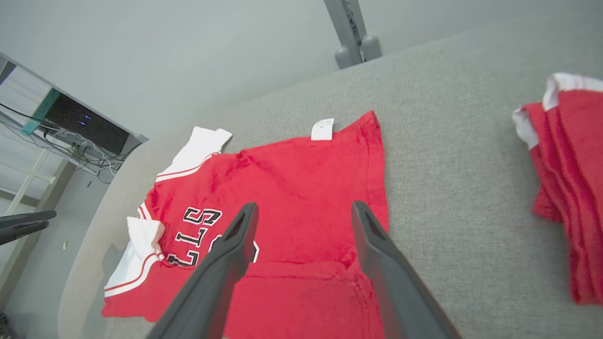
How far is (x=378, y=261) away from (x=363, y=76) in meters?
0.312

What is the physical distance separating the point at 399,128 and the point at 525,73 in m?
0.127

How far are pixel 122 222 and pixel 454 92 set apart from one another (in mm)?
585

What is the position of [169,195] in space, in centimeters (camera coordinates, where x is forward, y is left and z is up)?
(37.5, 21.4, -1.2)

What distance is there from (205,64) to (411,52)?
22.62 inches

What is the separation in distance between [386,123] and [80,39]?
877 millimetres

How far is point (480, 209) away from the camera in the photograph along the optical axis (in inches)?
7.10

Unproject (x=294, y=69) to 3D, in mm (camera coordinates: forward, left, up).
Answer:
(640, 21, 328)

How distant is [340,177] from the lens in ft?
0.813

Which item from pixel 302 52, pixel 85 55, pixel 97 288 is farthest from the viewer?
pixel 85 55

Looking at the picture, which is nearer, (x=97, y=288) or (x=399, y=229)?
(x=399, y=229)

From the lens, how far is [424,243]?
188mm

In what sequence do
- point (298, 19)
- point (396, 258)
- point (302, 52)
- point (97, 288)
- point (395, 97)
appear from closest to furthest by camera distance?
point (396, 258) → point (395, 97) → point (97, 288) → point (298, 19) → point (302, 52)

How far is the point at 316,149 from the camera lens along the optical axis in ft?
0.906

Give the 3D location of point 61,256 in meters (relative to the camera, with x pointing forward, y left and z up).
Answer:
(1.418, 1.535, -0.440)

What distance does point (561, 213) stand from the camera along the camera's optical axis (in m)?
0.140

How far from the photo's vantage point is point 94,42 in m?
0.627

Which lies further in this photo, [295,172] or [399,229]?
[295,172]

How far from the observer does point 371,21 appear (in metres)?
0.521

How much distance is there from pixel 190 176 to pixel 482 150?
378mm

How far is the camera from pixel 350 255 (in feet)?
0.672

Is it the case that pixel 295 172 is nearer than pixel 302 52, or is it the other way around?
pixel 295 172

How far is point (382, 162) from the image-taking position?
0.750 ft
